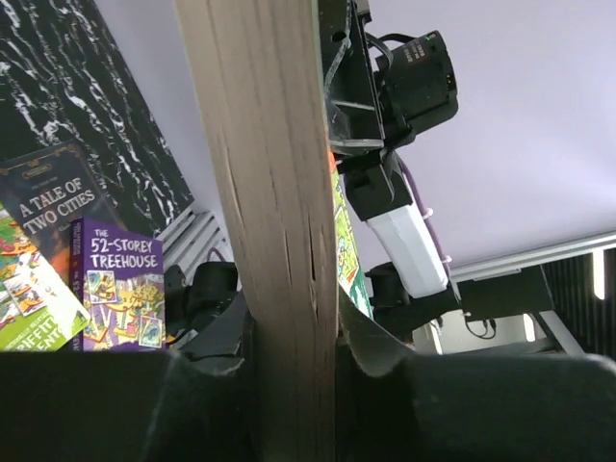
From the camera, how far is the point at column 220, row 46?

7.4 centimetres from the camera.

Is the point at column 419, row 95 less than 67 centimetres out from the lens? Write 1 for yes and 0 for no.

1

Judging by depth only, is the point at column 414, row 320 nearer to the viewer than the point at column 467, row 100? Write 1 for yes and 0 for no.

1

